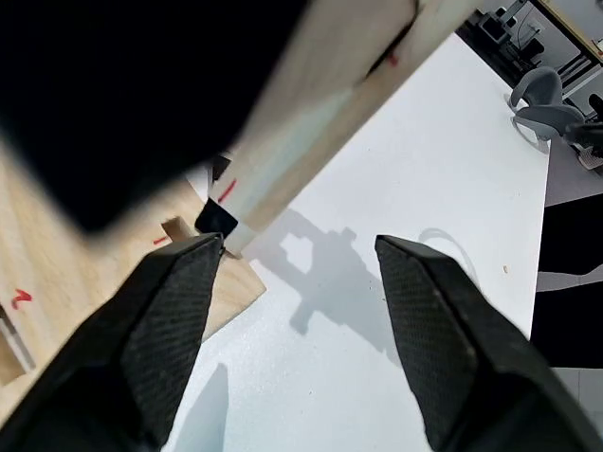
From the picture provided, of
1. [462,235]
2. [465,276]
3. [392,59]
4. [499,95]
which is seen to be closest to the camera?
[465,276]

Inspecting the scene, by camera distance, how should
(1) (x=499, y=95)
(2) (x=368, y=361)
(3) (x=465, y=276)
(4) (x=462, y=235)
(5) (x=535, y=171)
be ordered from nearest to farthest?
(3) (x=465, y=276) < (2) (x=368, y=361) < (4) (x=462, y=235) < (5) (x=535, y=171) < (1) (x=499, y=95)

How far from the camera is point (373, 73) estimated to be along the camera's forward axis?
11.2cm

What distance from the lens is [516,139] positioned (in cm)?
57.6

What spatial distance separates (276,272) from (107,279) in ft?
0.340

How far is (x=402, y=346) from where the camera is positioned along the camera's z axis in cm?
8.0

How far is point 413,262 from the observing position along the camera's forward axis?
0.237 feet

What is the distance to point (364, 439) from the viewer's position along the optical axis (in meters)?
0.180

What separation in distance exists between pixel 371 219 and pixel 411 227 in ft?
0.177

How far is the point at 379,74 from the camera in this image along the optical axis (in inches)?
4.45

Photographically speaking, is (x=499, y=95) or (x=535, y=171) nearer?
(x=535, y=171)

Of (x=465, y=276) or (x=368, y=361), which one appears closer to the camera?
(x=465, y=276)

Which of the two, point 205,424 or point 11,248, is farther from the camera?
point 205,424

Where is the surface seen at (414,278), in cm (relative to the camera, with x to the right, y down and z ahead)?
(2.8, 1.3, 7.2)

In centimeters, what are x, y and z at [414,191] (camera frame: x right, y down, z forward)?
(13.2, -4.0, 33.6)

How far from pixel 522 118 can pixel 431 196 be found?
1.546 ft

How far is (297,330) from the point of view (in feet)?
0.641

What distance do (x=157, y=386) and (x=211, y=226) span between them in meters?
0.111

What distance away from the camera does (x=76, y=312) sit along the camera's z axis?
0.421 ft

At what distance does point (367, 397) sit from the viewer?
19.4 cm

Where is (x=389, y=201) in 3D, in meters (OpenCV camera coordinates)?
(0.093, -0.026, 0.307)

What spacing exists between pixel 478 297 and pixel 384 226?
0.751 feet

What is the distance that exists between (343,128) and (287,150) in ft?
0.087
